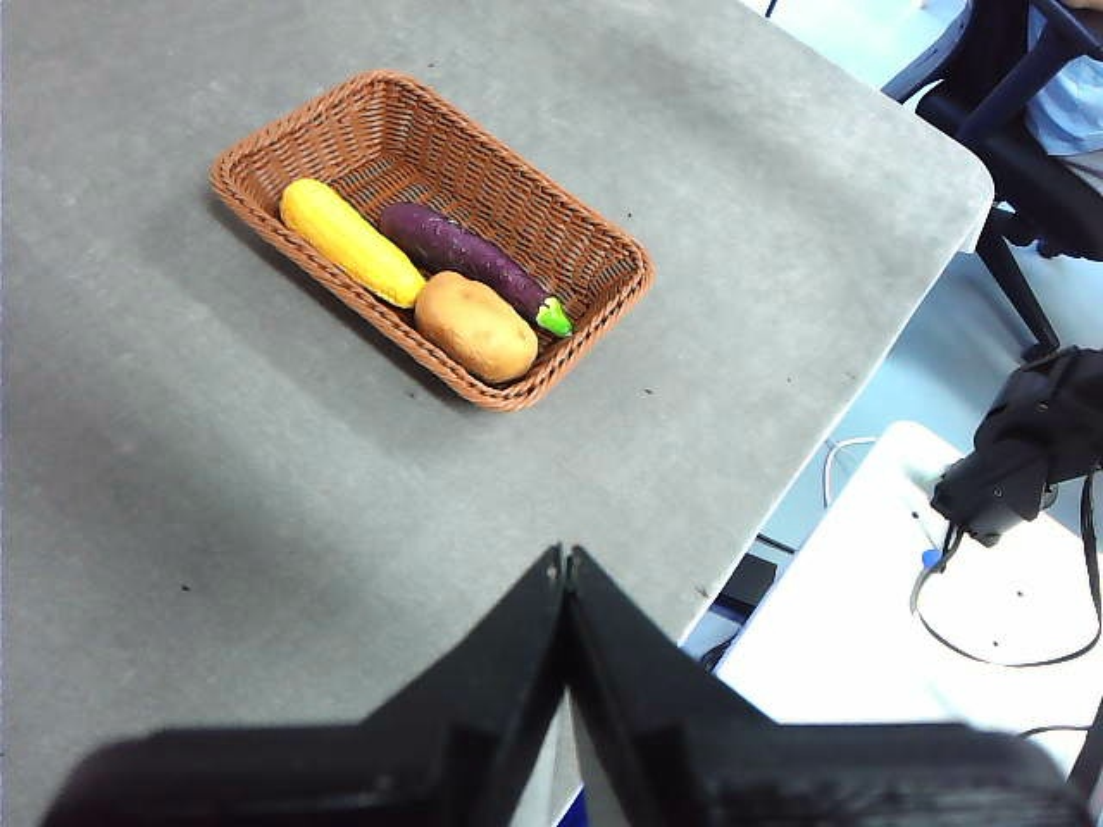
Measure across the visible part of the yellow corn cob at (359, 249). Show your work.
Real span ~ 12.3 cm
Edge pixels: (286, 187), (416, 297)
Span in the image = sqrt((416 - 286)**2 + (297 - 187)**2) = 170 px
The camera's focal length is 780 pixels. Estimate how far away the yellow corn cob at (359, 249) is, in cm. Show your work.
Depth = focal length * real span / span in the image = 780 * 12.3 / 170 = 56.4 cm
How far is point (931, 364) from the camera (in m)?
1.771
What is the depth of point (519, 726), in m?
0.086
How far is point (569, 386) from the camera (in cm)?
60.0
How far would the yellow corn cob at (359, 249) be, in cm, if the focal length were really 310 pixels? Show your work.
Depth = focal length * real span / span in the image = 310 * 12.3 / 170 = 22.4 cm
